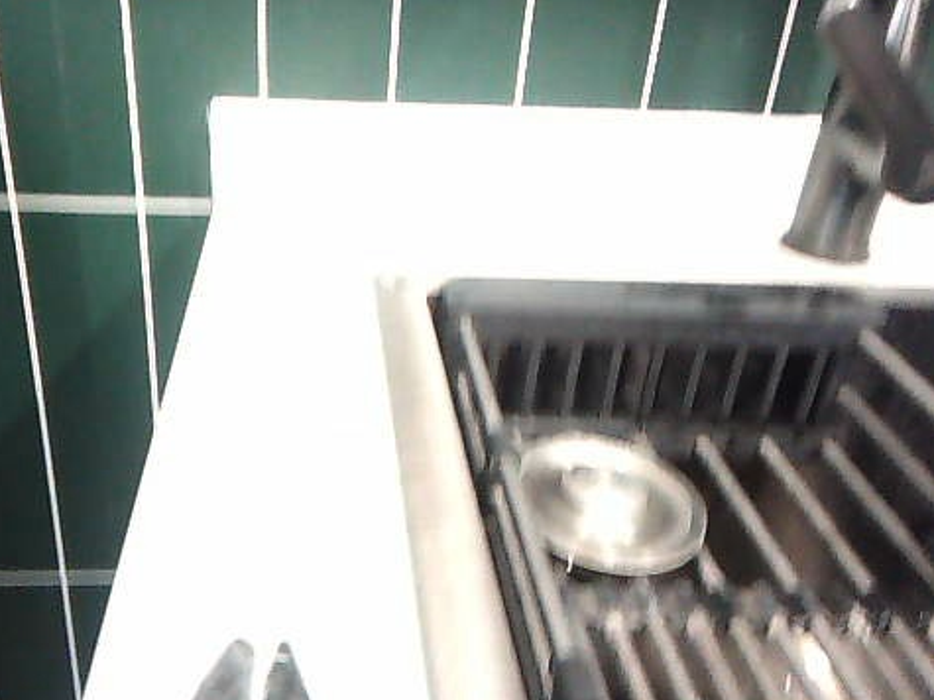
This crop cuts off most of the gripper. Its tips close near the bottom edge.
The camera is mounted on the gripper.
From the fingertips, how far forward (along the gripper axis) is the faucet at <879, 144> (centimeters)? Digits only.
35.5
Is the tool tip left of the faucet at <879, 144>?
Yes
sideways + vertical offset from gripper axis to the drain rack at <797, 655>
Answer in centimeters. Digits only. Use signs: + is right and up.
17.4, -19.3
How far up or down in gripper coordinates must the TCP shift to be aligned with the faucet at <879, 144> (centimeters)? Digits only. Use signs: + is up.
-5.8
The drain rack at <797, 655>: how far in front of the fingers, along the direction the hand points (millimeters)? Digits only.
168
